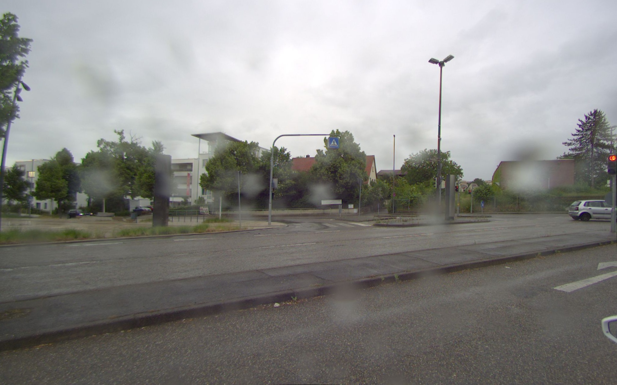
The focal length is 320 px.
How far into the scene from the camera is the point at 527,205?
38074mm

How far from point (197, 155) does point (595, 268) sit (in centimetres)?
7031

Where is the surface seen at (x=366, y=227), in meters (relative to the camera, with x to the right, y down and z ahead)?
(2.59, 1.47, 14.72)

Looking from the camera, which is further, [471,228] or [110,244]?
[471,228]

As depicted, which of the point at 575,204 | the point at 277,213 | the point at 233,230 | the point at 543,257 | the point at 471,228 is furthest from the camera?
the point at 277,213

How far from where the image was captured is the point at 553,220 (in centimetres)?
1965

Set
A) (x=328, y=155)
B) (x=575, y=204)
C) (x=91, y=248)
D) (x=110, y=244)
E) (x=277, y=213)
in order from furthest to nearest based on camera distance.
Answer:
(x=277, y=213) → (x=328, y=155) → (x=575, y=204) → (x=110, y=244) → (x=91, y=248)

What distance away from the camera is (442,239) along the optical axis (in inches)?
433

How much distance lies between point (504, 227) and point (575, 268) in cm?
903

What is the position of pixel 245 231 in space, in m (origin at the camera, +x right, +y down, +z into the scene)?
(-2.73, 1.48, 13.21)

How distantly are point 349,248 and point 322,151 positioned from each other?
1459 inches

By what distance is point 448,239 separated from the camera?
419 inches

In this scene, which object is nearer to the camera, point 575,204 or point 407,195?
point 575,204

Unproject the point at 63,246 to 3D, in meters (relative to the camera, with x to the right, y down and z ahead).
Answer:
(-6.91, 1.40, 8.83)

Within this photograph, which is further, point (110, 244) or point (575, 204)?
point (575, 204)

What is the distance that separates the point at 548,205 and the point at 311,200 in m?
29.6

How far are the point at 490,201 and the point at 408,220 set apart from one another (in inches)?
1081

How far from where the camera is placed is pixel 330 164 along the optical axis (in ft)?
139

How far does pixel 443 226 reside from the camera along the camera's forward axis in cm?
1578

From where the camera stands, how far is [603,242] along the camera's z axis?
10.3 m

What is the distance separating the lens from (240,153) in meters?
49.1

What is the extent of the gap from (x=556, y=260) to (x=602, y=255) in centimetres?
186

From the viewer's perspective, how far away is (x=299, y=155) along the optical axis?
72228 millimetres
